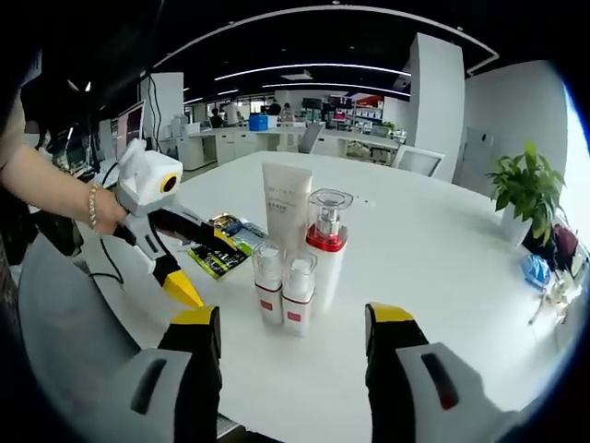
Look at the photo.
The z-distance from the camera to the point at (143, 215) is 174 millimeters.
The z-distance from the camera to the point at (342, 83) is 4533 millimeters.
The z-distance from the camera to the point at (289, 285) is 169 millimeters.
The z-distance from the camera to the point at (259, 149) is 2700 millimeters.
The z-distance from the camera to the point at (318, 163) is 939 millimeters.
